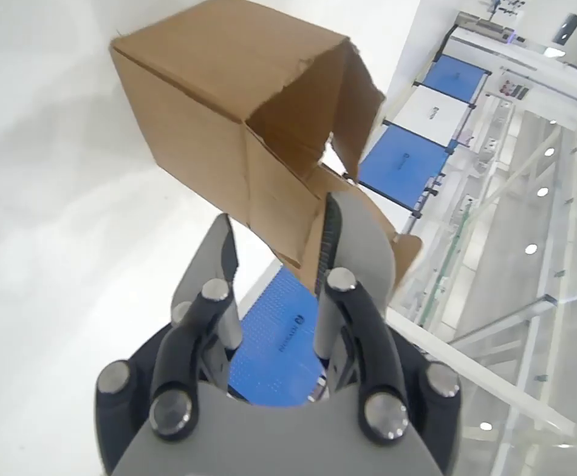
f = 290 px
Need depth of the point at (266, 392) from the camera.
In camera coordinates, the point at (266, 392) has a depth of 2.759 metres.
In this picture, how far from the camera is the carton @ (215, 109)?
From the viewpoint of this photo, the carton @ (215, 109) is 0.105 metres away.
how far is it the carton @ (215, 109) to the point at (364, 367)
As the crow flies, the carton @ (215, 109) to the point at (364, 367) is 0.096 metres.
